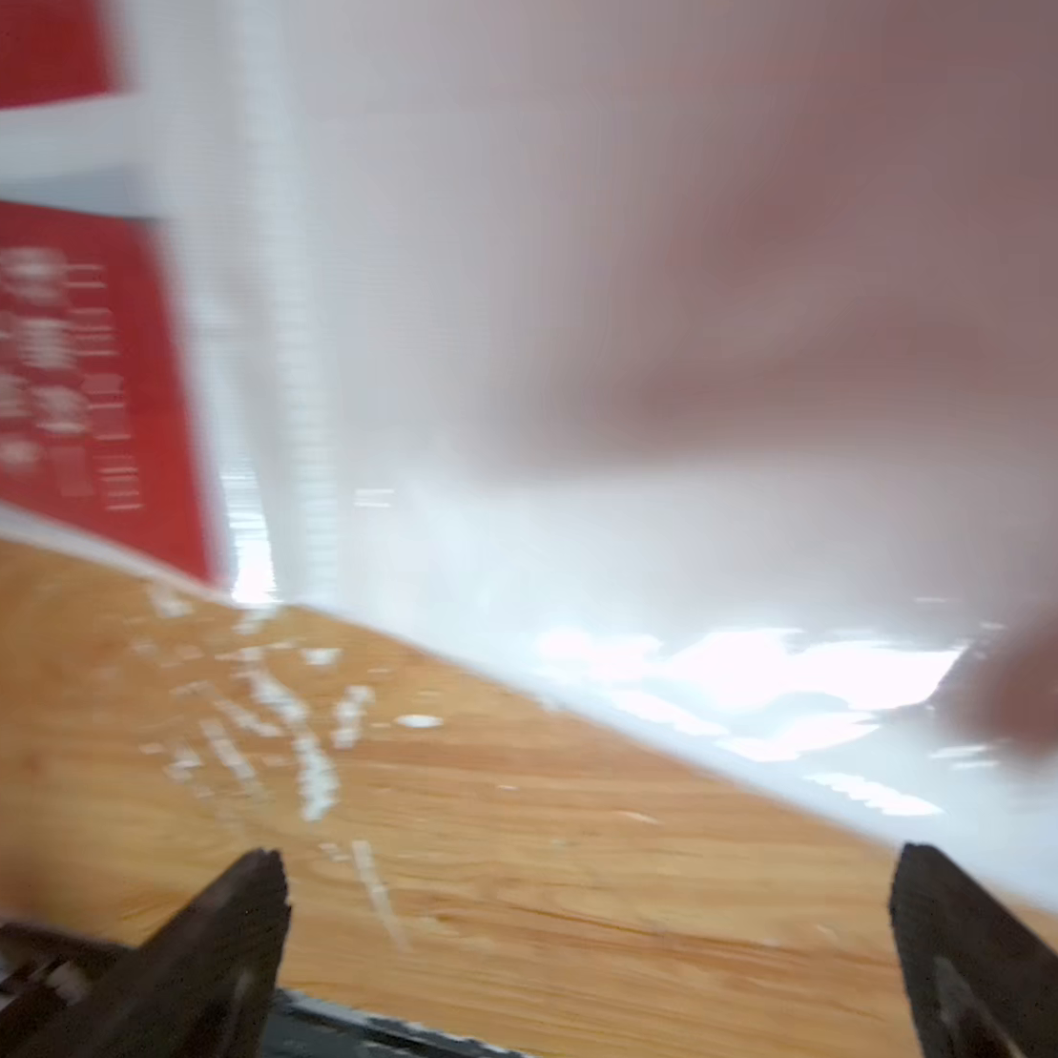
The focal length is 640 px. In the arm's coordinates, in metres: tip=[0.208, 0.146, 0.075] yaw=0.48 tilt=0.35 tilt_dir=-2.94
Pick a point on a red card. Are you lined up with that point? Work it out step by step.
Red card: at (30, 292)
Where the gripper would land: (694, 643)
Error right in the picture ~ -0.200 m
Error up in the picture ~ 0.073 m
Picture right, in the arm's axes = (cos(yaw), sin(yaw)) = (cos(0.48), sin(0.48)) = (0.887, 0.462)
Picture up, in the arm's axes = (-sin(yaw), cos(yaw)) = (-0.462, 0.887)
Move = error right * picture right + error up * picture up = -0.200 * (0.887, 0.462) + 0.073 * (-0.462, 0.887) = (-0.211, -0.028) m
New position = tip + move = (0.208, 0.146) + (-0.211, -0.028) = (-0.003, 0.118) m
Distance to move = sqrt((-0.211)**2 + (-0.028)**2) = 0.213 m
Lined up (within 0.02 m)? 0.213 >= 0.02, so no
